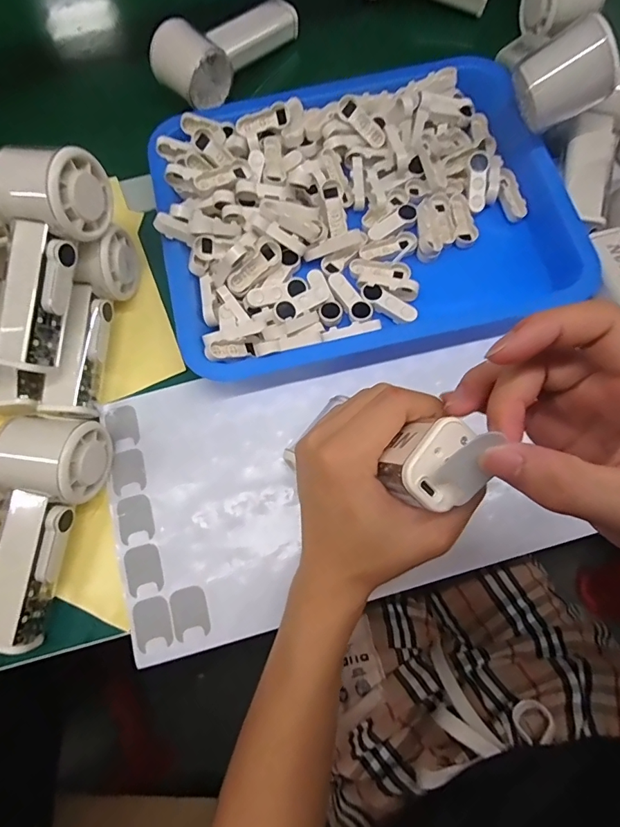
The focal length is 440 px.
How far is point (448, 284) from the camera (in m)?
0.35
